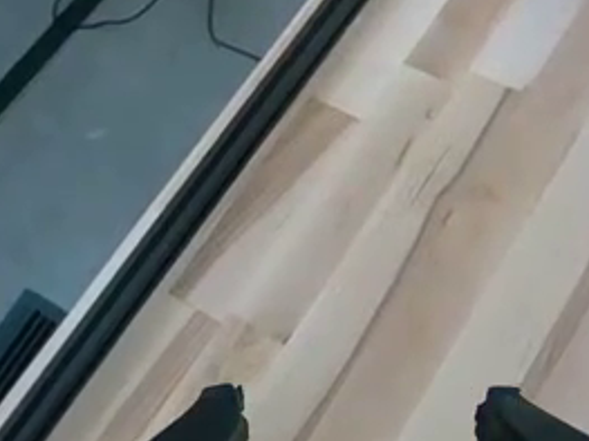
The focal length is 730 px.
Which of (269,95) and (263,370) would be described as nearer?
(263,370)

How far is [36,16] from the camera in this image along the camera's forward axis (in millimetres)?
1839

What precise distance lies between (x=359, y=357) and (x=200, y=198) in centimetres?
15.3

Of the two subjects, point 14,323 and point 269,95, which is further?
point 14,323

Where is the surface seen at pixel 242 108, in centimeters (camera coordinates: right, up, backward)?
(-3.6, 7.7, -51.7)

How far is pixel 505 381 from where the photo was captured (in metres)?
0.411

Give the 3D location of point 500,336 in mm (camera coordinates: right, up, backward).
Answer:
(122, -69, -424)

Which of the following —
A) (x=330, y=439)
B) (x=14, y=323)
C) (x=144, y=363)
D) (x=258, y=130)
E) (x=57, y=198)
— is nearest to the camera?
(x=330, y=439)

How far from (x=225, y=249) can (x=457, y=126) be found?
17.7 centimetres

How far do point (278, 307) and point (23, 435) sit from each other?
0.578ft

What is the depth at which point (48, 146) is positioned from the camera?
164.0 centimetres

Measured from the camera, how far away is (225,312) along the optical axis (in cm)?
46.1

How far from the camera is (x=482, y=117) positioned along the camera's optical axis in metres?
0.496

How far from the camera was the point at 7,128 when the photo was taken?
168.6cm

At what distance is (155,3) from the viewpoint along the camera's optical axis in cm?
178.5

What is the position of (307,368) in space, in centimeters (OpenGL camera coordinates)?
(0.8, -9.0, -43.4)

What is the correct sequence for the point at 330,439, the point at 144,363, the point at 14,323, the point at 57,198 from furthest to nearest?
the point at 57,198, the point at 14,323, the point at 144,363, the point at 330,439

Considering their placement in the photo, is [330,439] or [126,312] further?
[126,312]

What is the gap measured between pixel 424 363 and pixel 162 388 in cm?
16.1

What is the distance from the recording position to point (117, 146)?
1.603 metres

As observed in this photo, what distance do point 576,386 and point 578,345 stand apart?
0.96 inches

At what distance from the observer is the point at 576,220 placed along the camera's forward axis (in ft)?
1.477

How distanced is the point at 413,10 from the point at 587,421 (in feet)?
1.041
